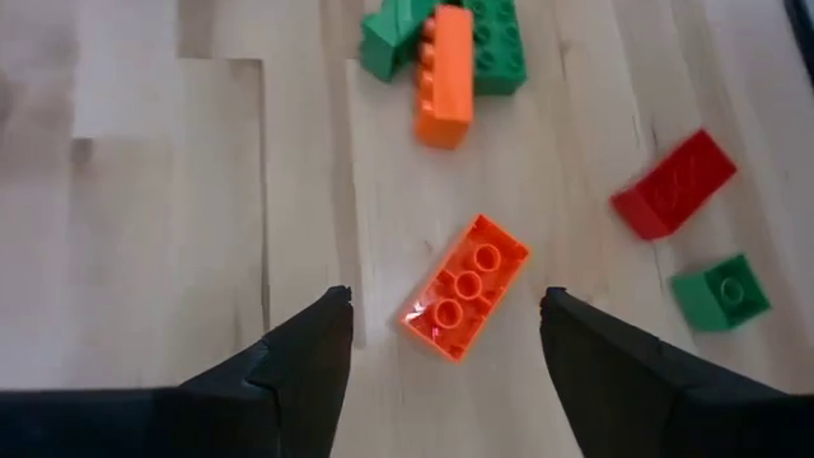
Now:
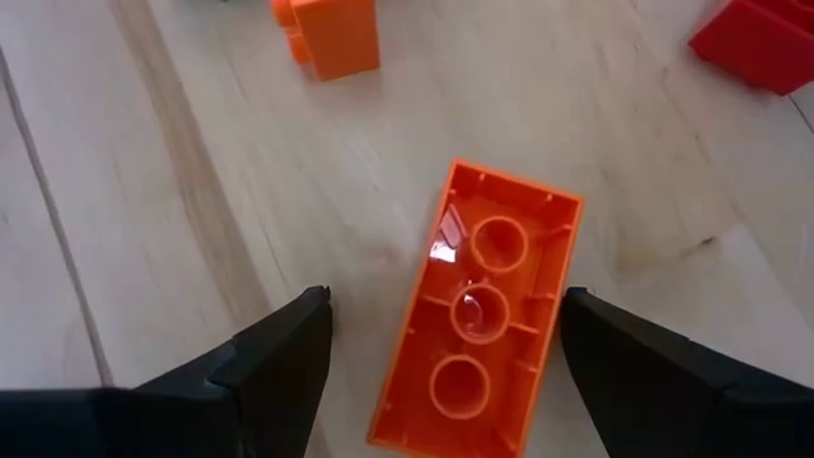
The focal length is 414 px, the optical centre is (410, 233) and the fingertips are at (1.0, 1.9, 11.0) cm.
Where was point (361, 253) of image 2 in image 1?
[414, 240]
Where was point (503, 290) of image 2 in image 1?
[481, 279]
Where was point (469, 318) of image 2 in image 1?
[462, 286]
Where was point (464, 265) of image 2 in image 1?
[467, 261]
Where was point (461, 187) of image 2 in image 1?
[478, 226]
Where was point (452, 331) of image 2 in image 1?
[453, 288]
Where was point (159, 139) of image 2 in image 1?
[330, 146]
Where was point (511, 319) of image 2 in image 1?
[480, 294]
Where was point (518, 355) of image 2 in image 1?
[477, 308]
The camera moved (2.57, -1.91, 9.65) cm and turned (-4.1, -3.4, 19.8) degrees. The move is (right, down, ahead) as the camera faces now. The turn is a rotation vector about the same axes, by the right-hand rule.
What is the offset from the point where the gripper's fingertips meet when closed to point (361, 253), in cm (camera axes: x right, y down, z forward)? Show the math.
Same point in image 1: (414, 240)
Lens distortion: small
Corrected for the turn = (414, 240) rotated by (4.1, 3.4, -19.8) degrees = (435, 205)
Parallax in x = 435 - 361 = 74 px
Pixels from centre = 435 - 410 = 25 px
Depth = (focal length * move right - pixels from centre * move ahead) / parallax = (414 * 2.57 - 25 * 9.65) / 74 = (1063.98 - 241.25) / 74 = 822.73 / 74 = 11.1 cm
Right of the camera = (x - centre x) * depth / focal length = (361 - 410) * 11.1 / 414 = -1.3 cm
Down from the camera = (y - centre y) * depth / focal length = (253 - 233) * 11.1 / 414 = 0.5 cm
Offset = (right, down, depth) - fingertips = (-1.3, 0.5, 11.1) - (1.0, 1.9, 11.0) = (-2.3, -1.4, 0.1) cm
Would the fingertips close on that exact spot? maybe
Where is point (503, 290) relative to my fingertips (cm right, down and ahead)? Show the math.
Same point in image 1: (481, 279)
Lens distortion: small
Corrected for the turn = (481, 279) rotated by (4.1, 3.4, -19.8) degrees = (512, 219)
Parallax in y = 219 - 290 = -71 px
Pixels from centre = 219 - 233 = -14 px
Depth = (focal length * move down - pixels from centre * move ahead) / parallax = (414 * (-1.91) - (-14) * 9.65) / (-71) = (-790.74 - (-135.1)) / (-71) = -655.64 / (-71) = 9.2 cm
Right of the camera = (x - centre x) * depth / focal length = (503 - 410) * 9.2 / 414 = 2.1 cm
Down from the camera = (y - centre y) * depth / focal length = (290 - 233) * 9.2 / 414 = 1.3 cm
Offset = (right, down, depth) - fingertips = (2.1, 1.3, 9.2) - (1.0, 1.9, 11.0) = (1.1, -0.6, -1.8) cm
Would the fingertips close on that exact spot? maybe
